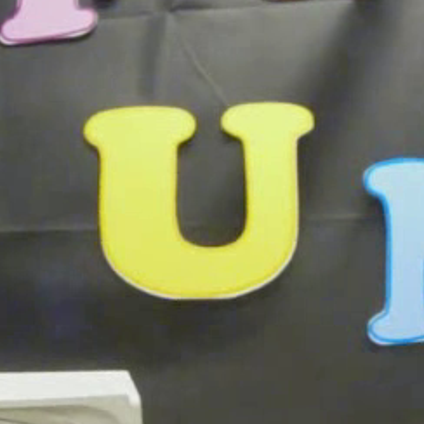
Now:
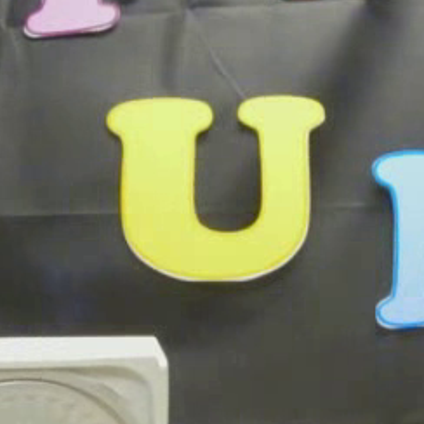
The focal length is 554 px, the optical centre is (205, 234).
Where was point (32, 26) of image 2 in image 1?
[7, 33]
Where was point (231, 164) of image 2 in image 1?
[215, 175]
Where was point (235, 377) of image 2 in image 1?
[222, 397]
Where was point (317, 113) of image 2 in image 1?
[304, 120]
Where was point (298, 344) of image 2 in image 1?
[286, 363]
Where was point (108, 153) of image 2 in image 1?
[86, 165]
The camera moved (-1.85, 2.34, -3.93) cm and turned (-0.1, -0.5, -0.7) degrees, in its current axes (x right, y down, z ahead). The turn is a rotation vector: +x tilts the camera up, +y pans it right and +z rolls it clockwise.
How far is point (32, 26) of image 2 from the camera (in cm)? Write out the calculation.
Match in image 1: (7, 33)
Lens distortion: too large to triangulate
Depth ≈ 95.0 cm
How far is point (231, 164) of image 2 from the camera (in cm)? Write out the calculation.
Match in image 1: (215, 175)
Lens distortion: too large to triangulate
Depth ≈ 91.2 cm
